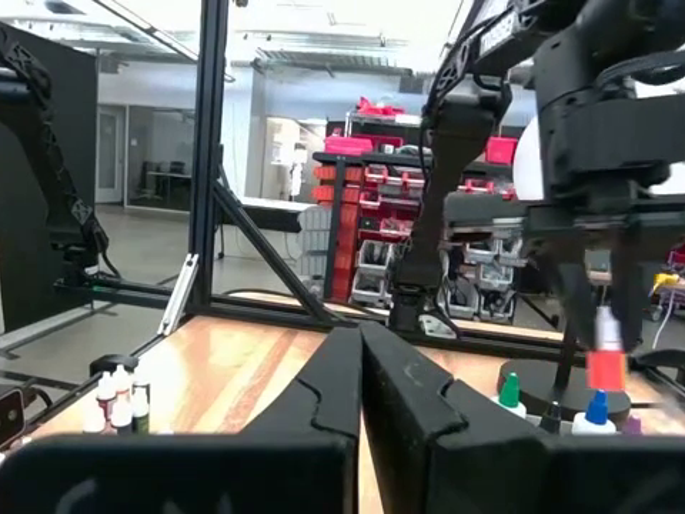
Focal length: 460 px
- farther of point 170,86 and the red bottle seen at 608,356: Point 170,86
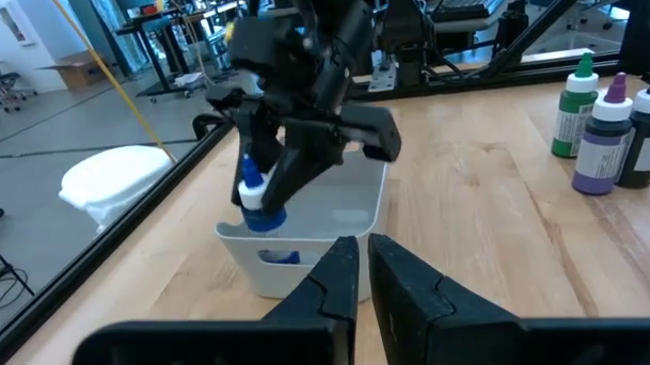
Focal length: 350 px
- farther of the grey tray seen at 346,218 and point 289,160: The grey tray seen at 346,218
